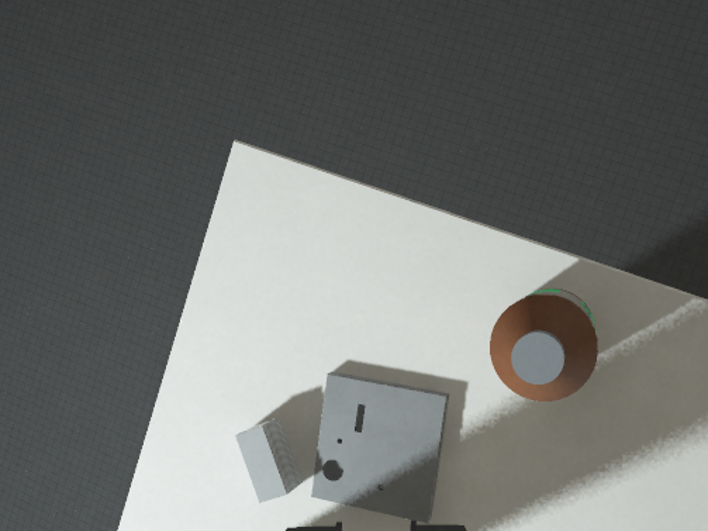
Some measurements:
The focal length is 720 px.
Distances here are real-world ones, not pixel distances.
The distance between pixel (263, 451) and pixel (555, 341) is 12 inches.
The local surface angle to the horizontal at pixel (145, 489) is 0°.
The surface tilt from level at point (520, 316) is 57°.
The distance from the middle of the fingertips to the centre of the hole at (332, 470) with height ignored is 8 inches.
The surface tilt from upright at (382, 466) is 90°.
